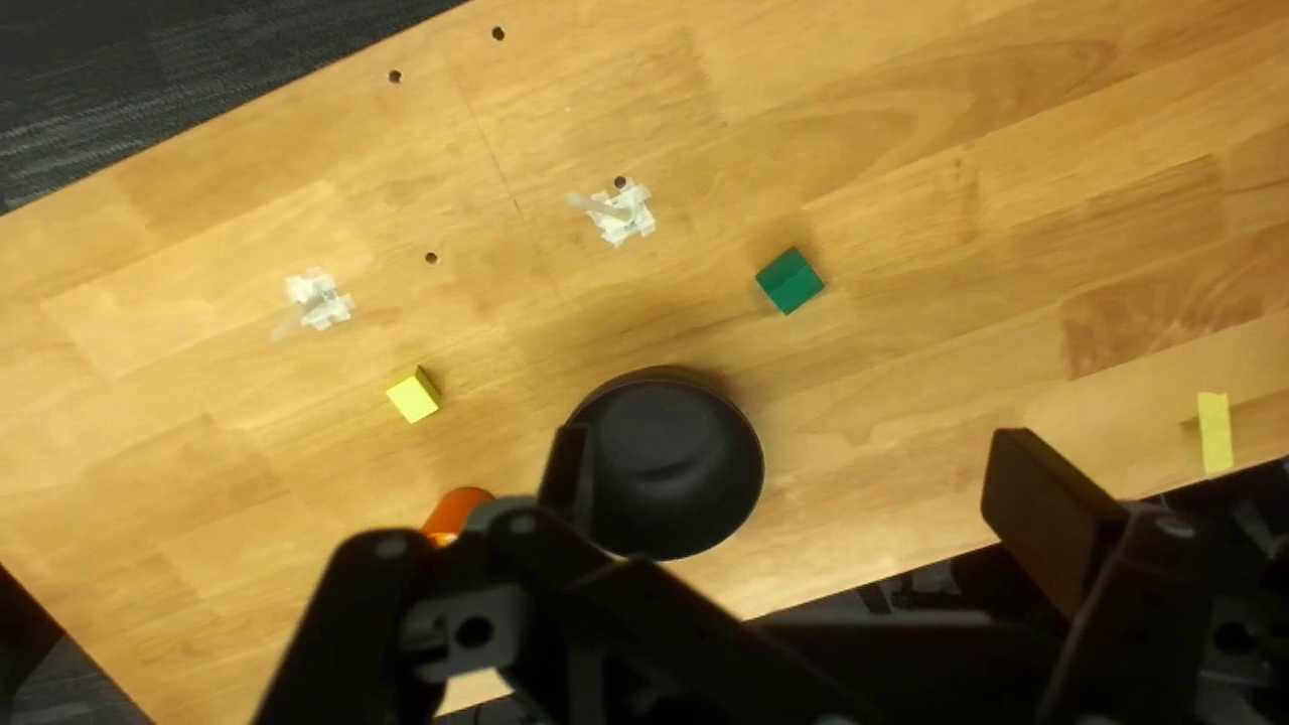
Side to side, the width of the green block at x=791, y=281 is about 1.6 in.
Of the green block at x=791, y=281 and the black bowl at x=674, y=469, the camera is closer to the green block.
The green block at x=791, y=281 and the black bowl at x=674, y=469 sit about 8.0 in from each other.
